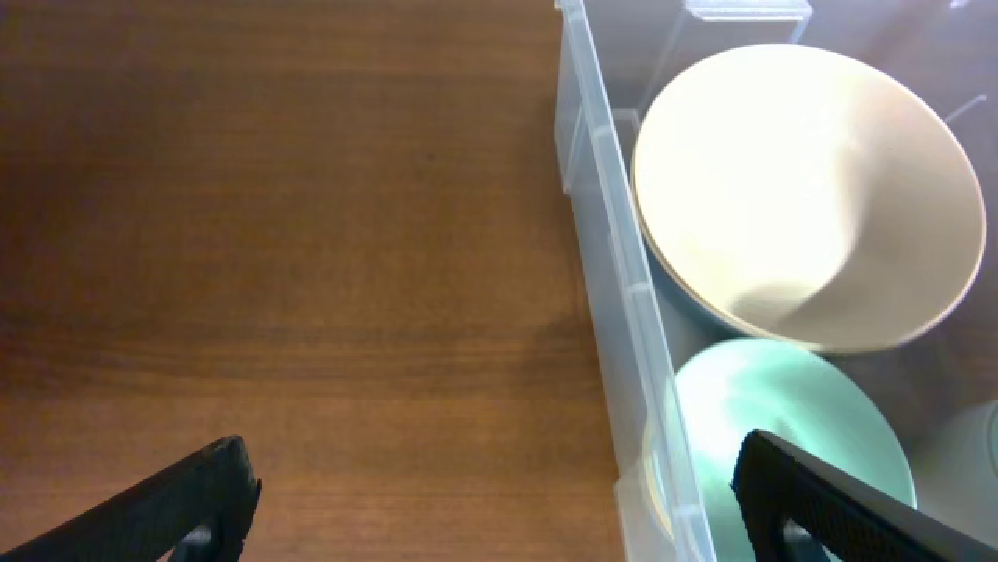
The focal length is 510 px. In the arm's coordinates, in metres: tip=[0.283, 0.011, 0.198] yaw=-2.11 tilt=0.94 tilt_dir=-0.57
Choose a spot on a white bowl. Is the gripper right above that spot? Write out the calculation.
White bowl: pixel (808, 189)
Where the gripper would land: (480, 519)
Offset right in the image: about 0.223 m
Offset up in the image: about 0.207 m
Image right, in the arm's axes = (cos(yaw), sin(yaw)) = (cos(-2.11), sin(-2.11)) = (-0.513, -0.858)
Image up, in the arm's axes = (-sin(yaw), cos(yaw)) = (0.858, -0.513)
Move = offset right * image right + offset up * image up = 0.223 * (-0.513, -0.858) + 0.207 * (0.858, -0.513) = (0.063, -0.298) m
New position = tip + move = (0.283, 0.011) + (0.063, -0.298) = (0.346, -0.287) m
Distance to move = sqrt(0.063^2 + (-0.298)^2) = 0.305 m
Lined up (within 0.02 m)? 0.305 >= 0.02, so no
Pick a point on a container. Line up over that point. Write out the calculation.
Container: pixel (632, 39)
Where the gripper would land: (480, 519)
Offset right in the image: about 0.098 m
Offset up in the image: about 0.303 m
Image right, in the arm's axes = (cos(yaw), sin(yaw)) = (cos(-2.11), sin(-2.11)) = (-0.513, -0.858)
Image up, in the arm's axes = (-sin(yaw), cos(yaw)) = (0.858, -0.513)
Move = offset right * image right + offset up * image up = 0.098 * (-0.513, -0.858) + 0.303 * (0.858, -0.513) = (0.210, -0.240) m
New position = tip + move = (0.283, 0.011) + (0.210, -0.240) = (0.493, -0.229) m
Distance to move = sqrt(0.210^2 + (-0.240)^2) = 0.319 m
Lined up before moving (within 0.02 m)? 0.319 >= 0.02, so no
